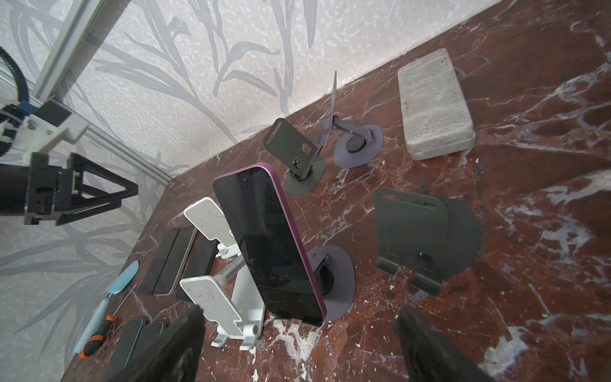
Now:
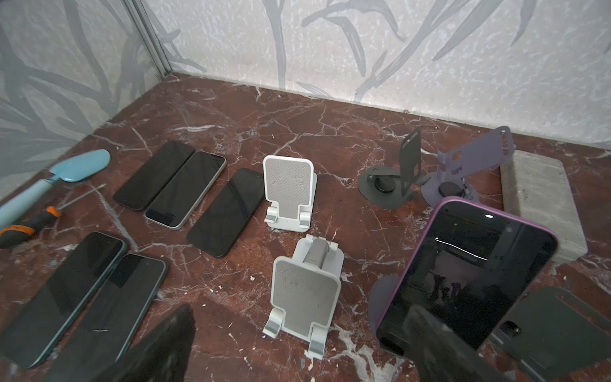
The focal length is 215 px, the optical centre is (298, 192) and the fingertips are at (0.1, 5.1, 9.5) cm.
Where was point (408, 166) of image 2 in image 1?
[294, 151]
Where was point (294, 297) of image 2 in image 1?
[209, 306]
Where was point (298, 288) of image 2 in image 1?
[204, 298]
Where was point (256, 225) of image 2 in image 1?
[217, 262]
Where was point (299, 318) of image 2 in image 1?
[226, 322]
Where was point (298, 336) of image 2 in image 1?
[239, 338]
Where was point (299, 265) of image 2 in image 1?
[189, 280]
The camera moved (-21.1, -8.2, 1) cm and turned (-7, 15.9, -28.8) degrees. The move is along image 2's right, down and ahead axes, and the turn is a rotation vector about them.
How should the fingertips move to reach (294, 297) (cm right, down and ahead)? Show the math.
In image 1: (209, 306)
Lens distortion: small
With the camera's turn undone = (209, 306) rotated by (7, -15.9, 28.8) degrees = (88, 214)
Disparity in x = 88 − 294 = -206 px
Pixels from centre = 88 − 298 = -210 px
Depth = (focal length × move right − pixels from centre × move ahead) ÷ disparity = (215 × (-21.1) − (-210) × 1) ÷ (-206) = (-4536.5 − (-210)) ÷ (-206) = -4326.5 ÷ (-206) = 21.0 cm
Right of the camera ≈ -0.4 cm
Down from the camera ≈ 9.5 cm
Offset = (right, down, depth) − fingertips = (-0.4, 9.5, 21.0) − (0.1, 5.1, 9.5) = (-0.5, 4.4, 11.5) cm
Between the fingers? no
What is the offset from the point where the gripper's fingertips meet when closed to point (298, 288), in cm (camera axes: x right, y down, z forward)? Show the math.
In image 1: (204, 298)
Lens distortion: small
With the camera's turn undone = (204, 298) rotated by (7, -15.9, 28.8) degrees = (86, 204)
Disparity in x = 86 − 298 = -212 px
Pixels from centre = 86 − 298 = -212 px
Depth = (focal length × move right − pixels from centre × move ahead) ÷ disparity = (215 × (-21.1) − (-212) × 1) ÷ (-212) = (-4536.5 − (-212)) ÷ (-212) = -4324.5 ÷ (-212) = 20.4 cm
Right of the camera ≈ 0.0 cm
Down from the camera ≈ 8.5 cm
Offset = (right, down, depth) − fingertips = (0.0, 8.5, 20.4) − (0.1, 5.1, 9.5) = (-0.1, 3.4, 10.9) cm
Between the fingers? no
